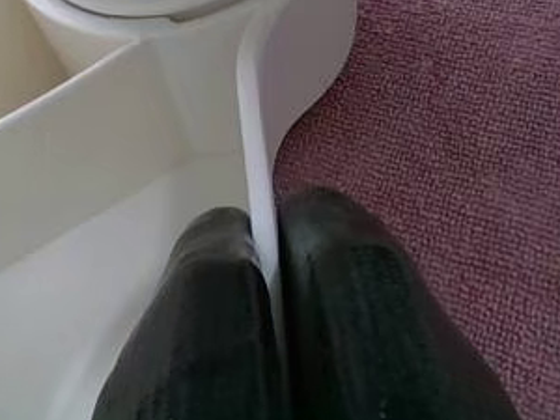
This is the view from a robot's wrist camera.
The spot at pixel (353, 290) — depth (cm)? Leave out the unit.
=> 6.7
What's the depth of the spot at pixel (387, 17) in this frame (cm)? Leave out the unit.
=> 14.2
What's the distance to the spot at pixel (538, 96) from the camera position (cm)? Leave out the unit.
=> 13.3
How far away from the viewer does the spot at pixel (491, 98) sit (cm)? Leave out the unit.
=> 13.4
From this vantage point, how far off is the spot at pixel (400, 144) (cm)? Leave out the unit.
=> 13.1
